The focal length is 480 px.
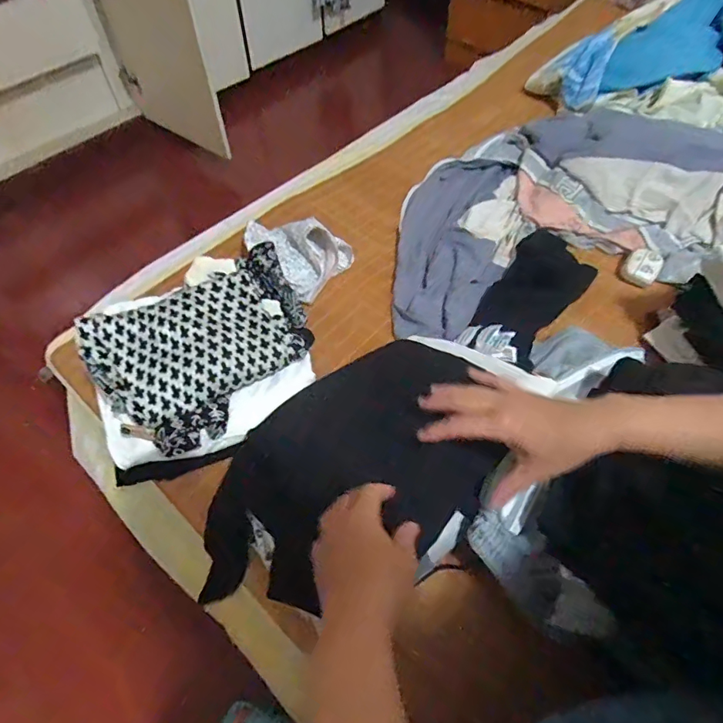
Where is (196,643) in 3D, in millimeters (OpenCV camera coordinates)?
(-378, 649, 1094)

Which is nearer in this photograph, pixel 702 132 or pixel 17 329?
pixel 702 132

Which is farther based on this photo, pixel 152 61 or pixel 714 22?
pixel 152 61

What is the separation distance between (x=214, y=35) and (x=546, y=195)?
1589 millimetres

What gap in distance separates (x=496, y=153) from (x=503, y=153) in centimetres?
1.5

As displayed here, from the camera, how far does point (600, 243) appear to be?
78.3 cm

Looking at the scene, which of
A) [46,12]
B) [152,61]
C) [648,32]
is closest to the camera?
[648,32]

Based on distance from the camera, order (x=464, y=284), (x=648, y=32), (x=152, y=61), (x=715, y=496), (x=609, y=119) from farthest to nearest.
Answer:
(x=152, y=61), (x=648, y=32), (x=609, y=119), (x=464, y=284), (x=715, y=496)

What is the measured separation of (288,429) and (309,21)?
2.293m

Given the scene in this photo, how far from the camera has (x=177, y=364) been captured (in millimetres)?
531

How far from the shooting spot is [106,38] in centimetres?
157.2

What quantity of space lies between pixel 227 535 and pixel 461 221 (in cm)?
58.0

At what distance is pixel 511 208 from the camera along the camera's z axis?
0.813 meters

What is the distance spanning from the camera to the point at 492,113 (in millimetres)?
1059

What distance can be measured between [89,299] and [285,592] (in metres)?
1.530

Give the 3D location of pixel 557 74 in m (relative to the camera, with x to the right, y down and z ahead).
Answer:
(0.410, -0.600, 0.995)

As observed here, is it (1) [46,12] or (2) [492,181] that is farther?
(1) [46,12]

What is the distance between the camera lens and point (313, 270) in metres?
0.717

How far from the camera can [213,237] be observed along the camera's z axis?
2.596 feet

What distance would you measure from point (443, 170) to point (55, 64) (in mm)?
1458

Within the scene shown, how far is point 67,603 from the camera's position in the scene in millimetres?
1062

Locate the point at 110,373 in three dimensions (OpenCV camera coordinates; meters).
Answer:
(-0.275, 0.013, 0.521)

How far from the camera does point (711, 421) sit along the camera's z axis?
0.376m
